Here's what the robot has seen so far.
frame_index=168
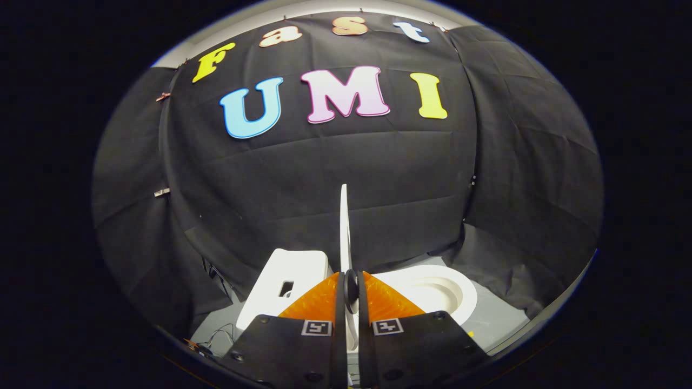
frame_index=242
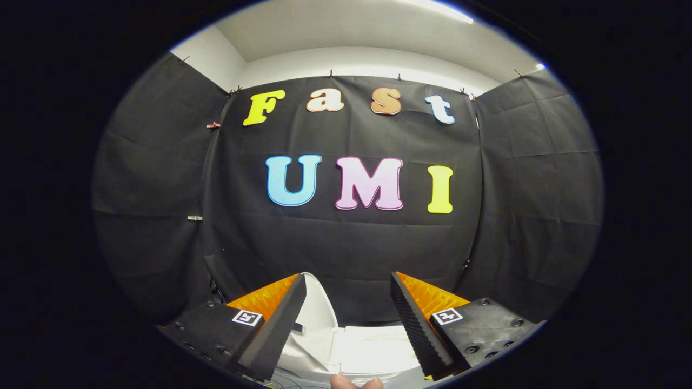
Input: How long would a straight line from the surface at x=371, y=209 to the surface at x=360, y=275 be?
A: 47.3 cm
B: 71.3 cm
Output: A
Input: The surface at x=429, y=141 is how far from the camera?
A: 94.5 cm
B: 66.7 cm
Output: A
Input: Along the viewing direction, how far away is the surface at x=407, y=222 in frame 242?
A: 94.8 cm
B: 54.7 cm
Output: A
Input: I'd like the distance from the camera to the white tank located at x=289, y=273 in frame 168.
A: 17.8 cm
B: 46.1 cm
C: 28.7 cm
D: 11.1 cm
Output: B
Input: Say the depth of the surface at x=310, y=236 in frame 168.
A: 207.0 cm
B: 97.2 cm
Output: B
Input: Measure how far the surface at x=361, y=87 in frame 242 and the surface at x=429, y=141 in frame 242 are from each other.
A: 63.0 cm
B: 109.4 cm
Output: A
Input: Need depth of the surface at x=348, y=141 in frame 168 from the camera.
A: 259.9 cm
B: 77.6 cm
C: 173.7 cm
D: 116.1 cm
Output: B
